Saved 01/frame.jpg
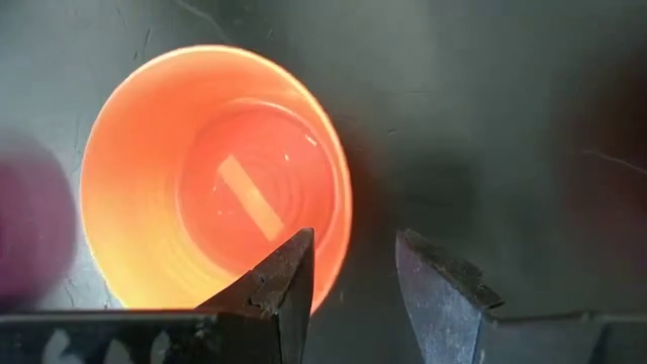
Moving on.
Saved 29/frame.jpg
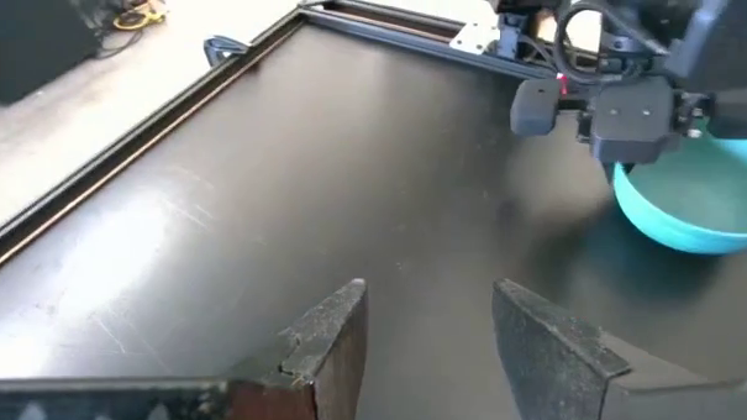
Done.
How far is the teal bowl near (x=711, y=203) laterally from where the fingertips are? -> right 11.8 inches
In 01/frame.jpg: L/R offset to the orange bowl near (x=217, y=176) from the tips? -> left 2.5 inches
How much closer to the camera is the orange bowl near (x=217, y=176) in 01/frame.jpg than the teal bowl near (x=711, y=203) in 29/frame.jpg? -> 8.9 inches
